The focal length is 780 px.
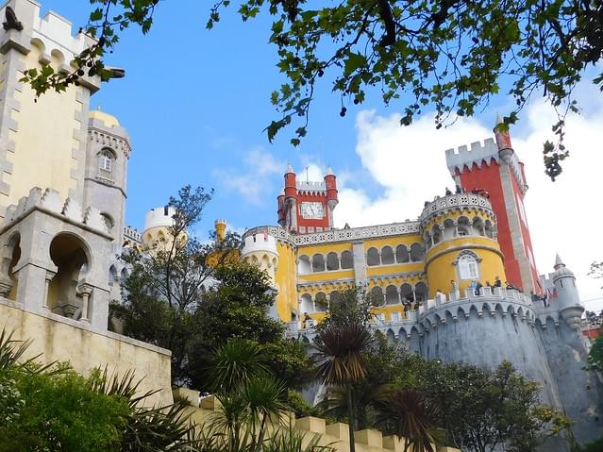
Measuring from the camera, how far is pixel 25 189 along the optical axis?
715 inches

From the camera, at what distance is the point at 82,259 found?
722 inches

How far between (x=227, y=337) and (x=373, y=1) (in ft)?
66.6

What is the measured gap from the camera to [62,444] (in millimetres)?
11469

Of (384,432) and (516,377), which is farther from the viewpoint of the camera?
(516,377)

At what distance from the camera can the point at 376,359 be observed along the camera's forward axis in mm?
32312

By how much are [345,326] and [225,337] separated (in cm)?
518

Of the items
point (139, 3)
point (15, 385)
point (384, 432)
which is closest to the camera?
point (139, 3)

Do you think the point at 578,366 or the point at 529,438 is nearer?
the point at 529,438

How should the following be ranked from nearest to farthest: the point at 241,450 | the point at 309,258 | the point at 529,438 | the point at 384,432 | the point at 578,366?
the point at 241,450 → the point at 384,432 → the point at 529,438 → the point at 578,366 → the point at 309,258

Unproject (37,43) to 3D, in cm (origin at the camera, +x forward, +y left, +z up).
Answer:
(2002, 676, 466)

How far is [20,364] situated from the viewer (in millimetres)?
12727

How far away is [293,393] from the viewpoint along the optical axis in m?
27.5

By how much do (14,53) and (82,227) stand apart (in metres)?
5.20

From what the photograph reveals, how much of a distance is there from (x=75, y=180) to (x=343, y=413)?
532 inches

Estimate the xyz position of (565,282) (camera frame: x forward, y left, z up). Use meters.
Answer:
(51.72, -17.46, -3.74)

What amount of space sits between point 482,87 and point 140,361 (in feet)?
33.4

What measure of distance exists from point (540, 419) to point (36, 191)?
2973 cm

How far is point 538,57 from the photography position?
10.6m

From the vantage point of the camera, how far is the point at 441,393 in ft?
120

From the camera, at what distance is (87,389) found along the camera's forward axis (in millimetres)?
12289

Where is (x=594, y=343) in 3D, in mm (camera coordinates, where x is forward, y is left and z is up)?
(47969, -17986, -7171)

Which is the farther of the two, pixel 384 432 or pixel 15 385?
pixel 384 432
